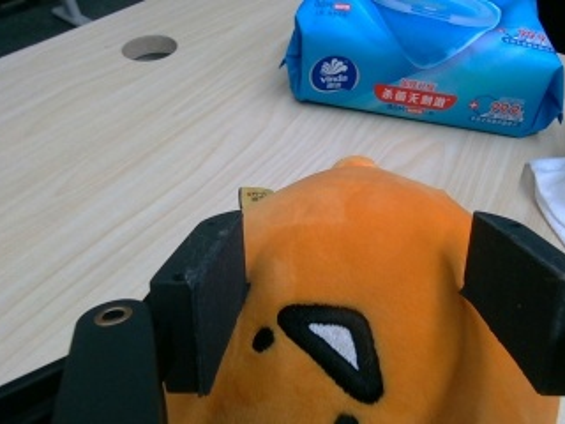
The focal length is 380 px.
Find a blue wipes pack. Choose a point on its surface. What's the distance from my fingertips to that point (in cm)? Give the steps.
Where the fingertips would meet: at (355, 237), depth: about 11.4 cm
Blue wipes pack: at (451, 62), depth: about 26.5 cm
Ahead = object depth - fingertip depth = 26.5 - 11.4 = 15.1 cm
Right of the fingertips: about 7.9 cm
Down from the fingertips: about -11.1 cm
Straight-line distance = sqrt(ahead^2 + right^2 + down^2) = sqrt(15.1^2 + 7.9^2 + (-11.1)^2) = 20.3 cm
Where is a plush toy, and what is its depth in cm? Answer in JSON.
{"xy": [371, 304], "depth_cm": 9.3}
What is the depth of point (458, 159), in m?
0.281
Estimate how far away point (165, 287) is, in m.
0.065
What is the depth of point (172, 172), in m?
0.257
